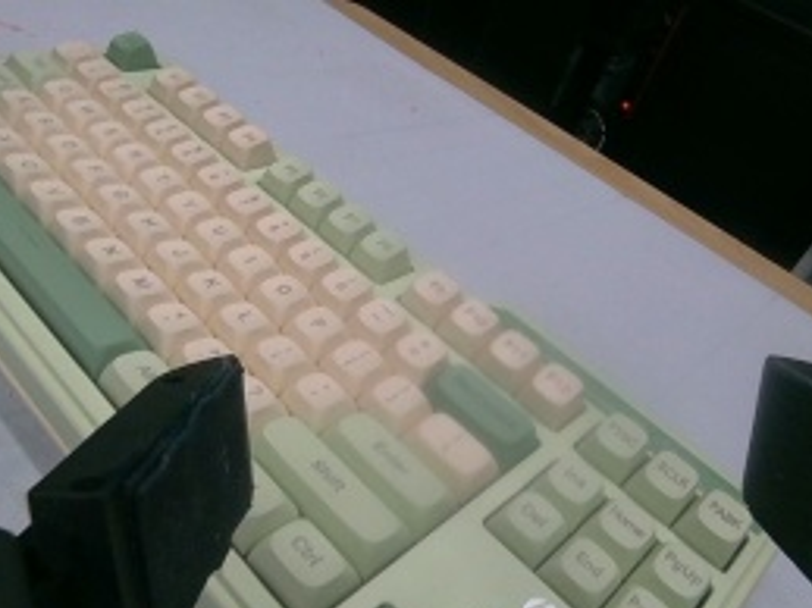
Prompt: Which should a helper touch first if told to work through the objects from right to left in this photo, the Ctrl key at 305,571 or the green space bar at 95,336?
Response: the Ctrl key

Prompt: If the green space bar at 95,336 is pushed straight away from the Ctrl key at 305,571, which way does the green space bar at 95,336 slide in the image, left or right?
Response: left

